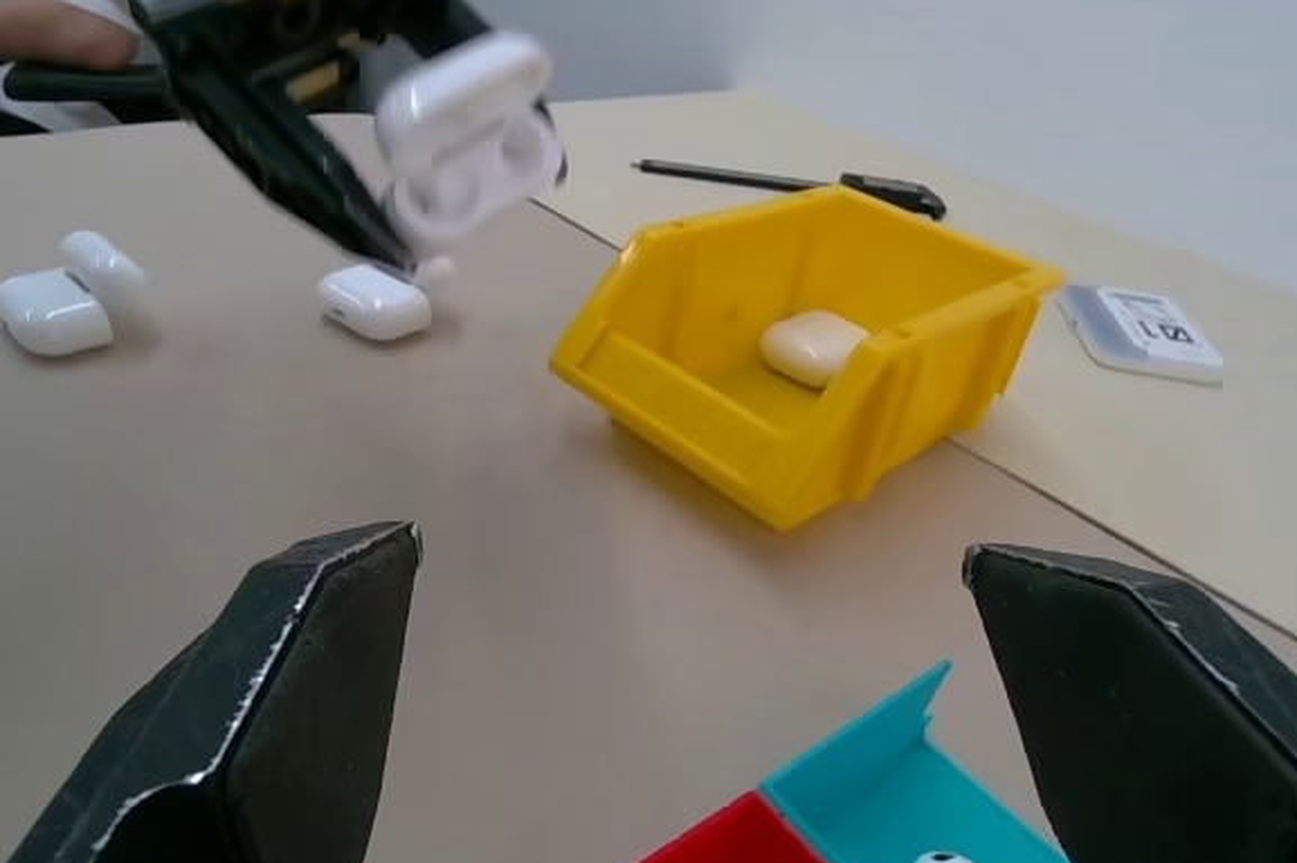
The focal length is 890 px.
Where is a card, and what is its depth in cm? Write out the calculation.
Pixel: (1143, 329)
Opposite edges: (1069, 319), (1215, 346)
Size in pixels = sqrt((1215 - 1069)^2 + (346 - 319)^2) = 148 px
Real size: about 8.0 cm
Distance = focal length * real size / size in pixels = 890 * 8.0 / 148 = 48.1 cm
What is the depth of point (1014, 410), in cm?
42.3
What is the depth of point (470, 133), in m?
0.21
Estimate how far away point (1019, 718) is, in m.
0.09
